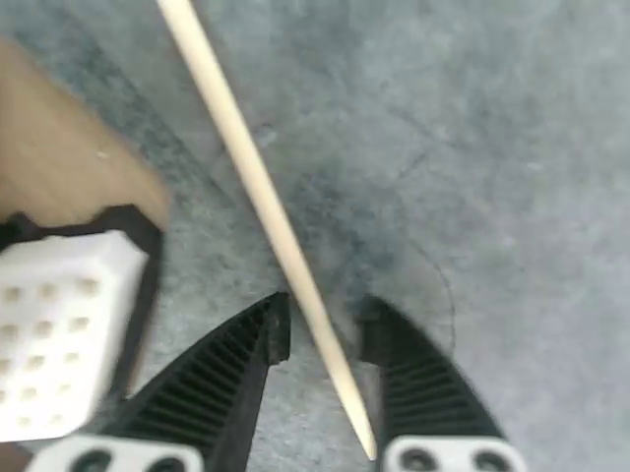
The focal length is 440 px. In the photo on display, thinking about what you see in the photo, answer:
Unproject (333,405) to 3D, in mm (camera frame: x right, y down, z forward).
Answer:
(3, 52, 138)

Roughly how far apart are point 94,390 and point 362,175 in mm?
86

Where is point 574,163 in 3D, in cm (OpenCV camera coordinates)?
(5.8, -1.7, 10.4)

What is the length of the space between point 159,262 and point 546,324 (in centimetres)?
10.6

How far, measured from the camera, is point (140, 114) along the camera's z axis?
10.2cm

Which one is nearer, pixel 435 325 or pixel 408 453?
pixel 408 453

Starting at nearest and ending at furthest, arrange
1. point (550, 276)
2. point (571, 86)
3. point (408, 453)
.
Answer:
point (408, 453), point (571, 86), point (550, 276)

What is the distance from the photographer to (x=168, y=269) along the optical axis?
0.119m

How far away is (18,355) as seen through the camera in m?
0.107

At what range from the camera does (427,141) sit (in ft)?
0.332

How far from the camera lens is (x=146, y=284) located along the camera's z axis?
11.4cm

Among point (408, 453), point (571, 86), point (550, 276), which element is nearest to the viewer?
point (408, 453)

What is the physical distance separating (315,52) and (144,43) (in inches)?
1.45

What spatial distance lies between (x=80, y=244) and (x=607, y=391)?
0.152m

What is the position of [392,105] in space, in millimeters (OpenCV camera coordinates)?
(15, -29, 98)

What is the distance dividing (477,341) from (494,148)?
5.5cm

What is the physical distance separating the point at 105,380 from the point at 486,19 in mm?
123

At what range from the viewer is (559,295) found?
4.69 inches

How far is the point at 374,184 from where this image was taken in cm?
10.6

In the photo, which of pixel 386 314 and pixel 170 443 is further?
pixel 386 314

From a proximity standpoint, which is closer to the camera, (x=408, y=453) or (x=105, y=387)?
(x=408, y=453)

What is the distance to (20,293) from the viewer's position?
10.1 cm

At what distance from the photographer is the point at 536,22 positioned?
9.1 cm
